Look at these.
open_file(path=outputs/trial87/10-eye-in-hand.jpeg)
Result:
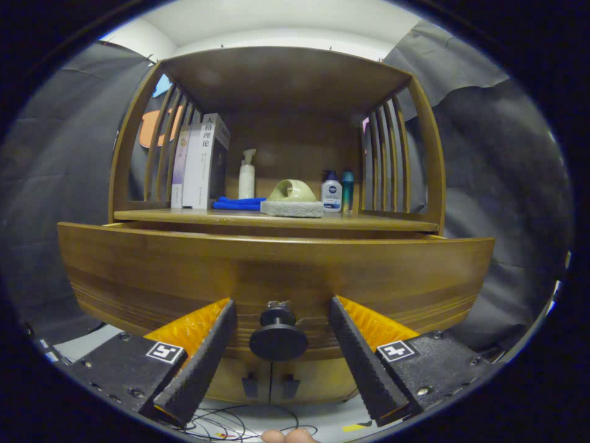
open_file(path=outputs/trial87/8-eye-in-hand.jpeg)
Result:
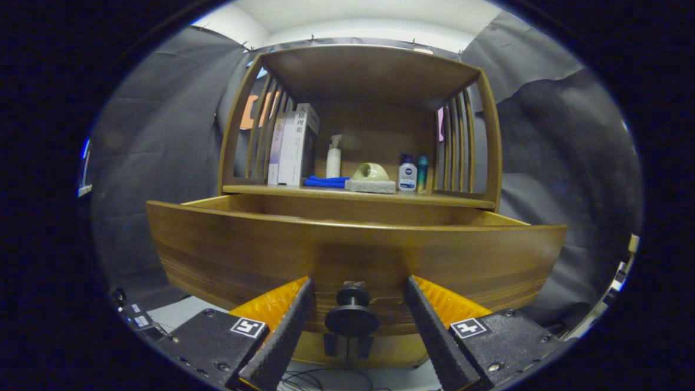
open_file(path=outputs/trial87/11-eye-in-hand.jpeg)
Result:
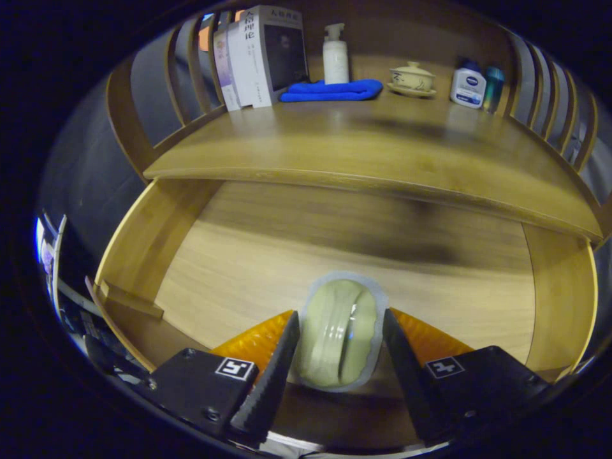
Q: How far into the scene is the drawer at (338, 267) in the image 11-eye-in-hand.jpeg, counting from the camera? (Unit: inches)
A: The drawer at (338, 267) in the image 11-eye-in-hand.jpeg sits about 7.9 in away.
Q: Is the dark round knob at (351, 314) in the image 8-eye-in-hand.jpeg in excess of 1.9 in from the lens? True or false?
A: true
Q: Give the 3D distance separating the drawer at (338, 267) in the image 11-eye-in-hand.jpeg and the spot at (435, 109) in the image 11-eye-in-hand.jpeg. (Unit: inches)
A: Best guess: 11.0 in.
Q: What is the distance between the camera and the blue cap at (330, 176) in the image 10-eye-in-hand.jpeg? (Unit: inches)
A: Looks like 22.6 in.
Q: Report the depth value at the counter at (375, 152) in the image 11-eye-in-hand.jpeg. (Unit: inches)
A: Its depth is about 5.4 in.
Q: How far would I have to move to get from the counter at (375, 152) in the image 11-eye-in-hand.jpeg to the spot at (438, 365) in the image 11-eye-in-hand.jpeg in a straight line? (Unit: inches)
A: It's about 6.1 in.
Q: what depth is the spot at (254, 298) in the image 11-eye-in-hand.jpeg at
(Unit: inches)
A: 7.7 in or so.
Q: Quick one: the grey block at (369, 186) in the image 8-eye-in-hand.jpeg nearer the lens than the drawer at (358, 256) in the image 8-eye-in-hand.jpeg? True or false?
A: false
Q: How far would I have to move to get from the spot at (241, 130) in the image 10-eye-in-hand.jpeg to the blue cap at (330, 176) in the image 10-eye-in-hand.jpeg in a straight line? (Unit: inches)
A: About 12.7 in, straight-line.
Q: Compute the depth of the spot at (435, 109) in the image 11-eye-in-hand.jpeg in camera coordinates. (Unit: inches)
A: Close to 8.1 in.
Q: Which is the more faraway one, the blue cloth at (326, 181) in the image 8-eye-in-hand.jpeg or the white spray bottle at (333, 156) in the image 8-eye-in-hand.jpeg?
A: The white spray bottle.
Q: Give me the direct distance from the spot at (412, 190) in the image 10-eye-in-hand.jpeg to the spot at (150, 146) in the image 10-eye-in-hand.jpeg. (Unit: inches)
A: It's about 43.0 in.
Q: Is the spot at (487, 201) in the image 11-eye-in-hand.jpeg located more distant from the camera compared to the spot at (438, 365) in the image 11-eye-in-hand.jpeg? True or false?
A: true
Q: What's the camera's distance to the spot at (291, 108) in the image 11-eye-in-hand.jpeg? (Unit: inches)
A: Depth: 9.4 in.
